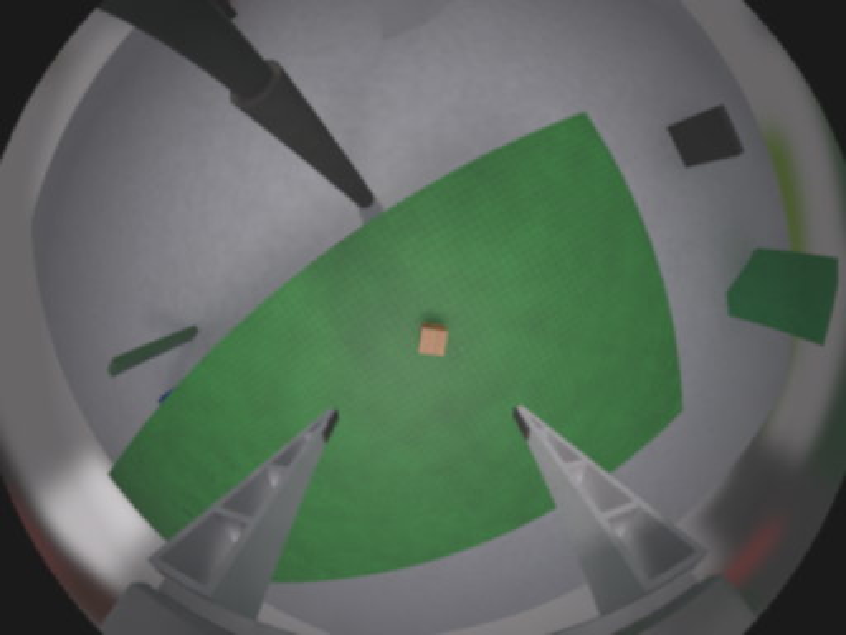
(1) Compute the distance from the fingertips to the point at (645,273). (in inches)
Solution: Around 16.2 in
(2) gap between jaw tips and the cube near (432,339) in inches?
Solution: Around 7.2 in
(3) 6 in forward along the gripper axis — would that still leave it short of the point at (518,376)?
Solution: Yes
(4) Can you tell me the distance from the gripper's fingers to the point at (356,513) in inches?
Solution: Around 17.0 in
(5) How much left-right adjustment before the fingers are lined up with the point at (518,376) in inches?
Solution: Right: 5.0 in
